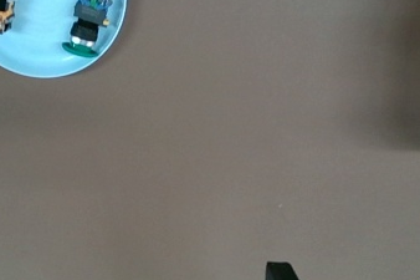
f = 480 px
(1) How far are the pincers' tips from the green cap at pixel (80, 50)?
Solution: 372 mm.
